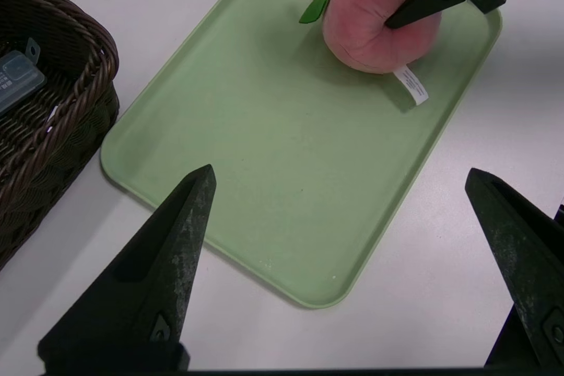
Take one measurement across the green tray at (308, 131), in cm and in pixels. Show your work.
True size ≈ 27.3 cm
Edge pixels: (189, 36), (419, 170)
Apparent size = √((419 - 189)² + (170 - 36)²) = 266 px
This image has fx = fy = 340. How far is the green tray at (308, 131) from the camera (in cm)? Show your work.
Depth = focal length · true size / apparent size = 340 · 27.3 / 266 = 34.9 cm
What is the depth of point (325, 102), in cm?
34.5
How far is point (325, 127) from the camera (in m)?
0.339
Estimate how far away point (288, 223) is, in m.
0.318
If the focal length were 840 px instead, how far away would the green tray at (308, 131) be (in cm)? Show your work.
Depth = focal length · true size / apparent size = 840 · 27.3 / 266 = 86.2 cm
